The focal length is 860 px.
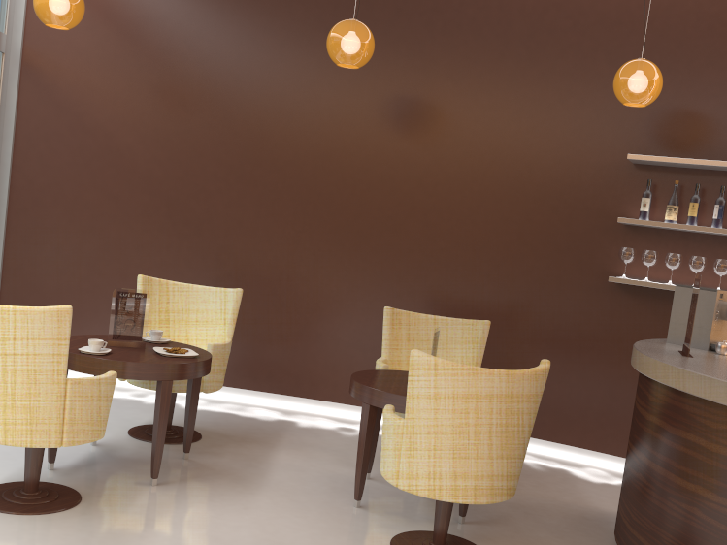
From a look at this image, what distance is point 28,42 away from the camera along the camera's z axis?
22.7 feet

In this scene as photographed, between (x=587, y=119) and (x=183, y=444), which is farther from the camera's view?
(x=587, y=119)

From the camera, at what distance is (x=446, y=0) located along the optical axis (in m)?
6.66

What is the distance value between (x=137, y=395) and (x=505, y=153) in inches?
134

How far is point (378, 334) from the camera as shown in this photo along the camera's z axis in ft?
22.4

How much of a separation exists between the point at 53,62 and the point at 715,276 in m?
5.28

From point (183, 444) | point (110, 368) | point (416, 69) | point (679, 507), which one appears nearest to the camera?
point (679, 507)

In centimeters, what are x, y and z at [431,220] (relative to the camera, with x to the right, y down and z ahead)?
(53, -40, 672)

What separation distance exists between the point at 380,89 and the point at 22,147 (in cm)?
288

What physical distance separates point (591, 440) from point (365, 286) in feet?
6.88

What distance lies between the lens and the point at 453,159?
6677 mm

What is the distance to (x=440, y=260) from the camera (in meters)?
6.72

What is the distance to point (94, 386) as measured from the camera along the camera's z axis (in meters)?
4.03

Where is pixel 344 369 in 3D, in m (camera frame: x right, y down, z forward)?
(-0.16, 0.78, 6.89)

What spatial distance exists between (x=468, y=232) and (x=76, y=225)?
124 inches

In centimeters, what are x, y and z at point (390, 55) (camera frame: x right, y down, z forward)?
(21, -168, 675)

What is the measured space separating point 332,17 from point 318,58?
1.08 ft

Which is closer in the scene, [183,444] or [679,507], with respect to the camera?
[679,507]

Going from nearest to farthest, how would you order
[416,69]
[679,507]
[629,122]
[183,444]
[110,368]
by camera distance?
1. [679,507]
2. [110,368]
3. [183,444]
4. [629,122]
5. [416,69]

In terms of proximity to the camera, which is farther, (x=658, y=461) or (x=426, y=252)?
(x=426, y=252)

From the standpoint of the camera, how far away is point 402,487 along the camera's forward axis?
3.94 meters

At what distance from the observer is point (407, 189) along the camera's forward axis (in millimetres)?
6757

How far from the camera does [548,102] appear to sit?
21.2 ft
